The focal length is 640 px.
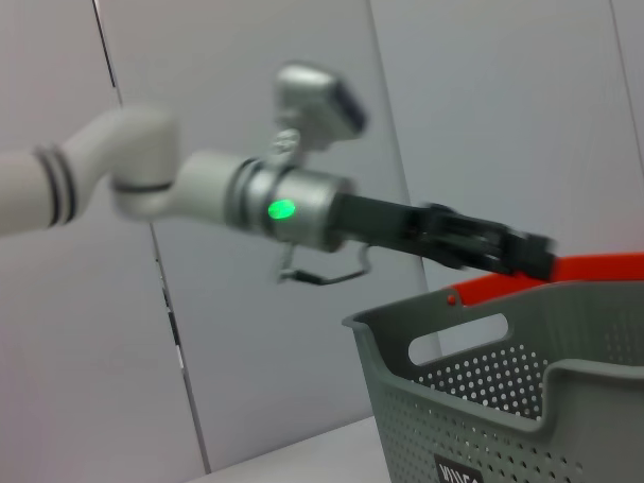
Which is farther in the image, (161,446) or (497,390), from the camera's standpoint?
(161,446)

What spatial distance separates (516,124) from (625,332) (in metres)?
0.263

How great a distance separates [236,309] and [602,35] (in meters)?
0.543

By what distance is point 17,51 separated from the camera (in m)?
0.794

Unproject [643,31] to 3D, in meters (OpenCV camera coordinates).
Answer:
(0.282, -0.184, 0.563)

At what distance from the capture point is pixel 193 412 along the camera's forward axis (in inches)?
33.45

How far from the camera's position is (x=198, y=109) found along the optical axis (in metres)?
0.858

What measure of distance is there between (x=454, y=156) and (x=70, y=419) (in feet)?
1.925

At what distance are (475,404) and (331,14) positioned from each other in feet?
2.265

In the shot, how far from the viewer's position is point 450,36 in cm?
80.4

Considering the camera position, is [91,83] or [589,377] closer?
[589,377]

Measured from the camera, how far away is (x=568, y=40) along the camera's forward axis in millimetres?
643

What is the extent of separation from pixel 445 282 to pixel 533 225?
0.692 ft

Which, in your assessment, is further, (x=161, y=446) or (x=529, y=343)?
(x=161, y=446)

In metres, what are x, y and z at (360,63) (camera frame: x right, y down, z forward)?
(0.055, -0.259, 0.933)

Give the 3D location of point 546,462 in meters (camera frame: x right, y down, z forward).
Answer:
(0.116, 0.114, 0.332)

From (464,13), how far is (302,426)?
57.8 centimetres

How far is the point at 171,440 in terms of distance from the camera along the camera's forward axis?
33.09 inches

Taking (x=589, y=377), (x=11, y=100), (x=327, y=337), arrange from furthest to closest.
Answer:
(x=327, y=337), (x=11, y=100), (x=589, y=377)

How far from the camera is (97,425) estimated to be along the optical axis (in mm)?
815

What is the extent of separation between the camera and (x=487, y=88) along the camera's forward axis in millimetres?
761

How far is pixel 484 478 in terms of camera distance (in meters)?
0.390

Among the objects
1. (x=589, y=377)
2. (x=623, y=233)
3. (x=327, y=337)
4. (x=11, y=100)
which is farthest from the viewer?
(x=327, y=337)
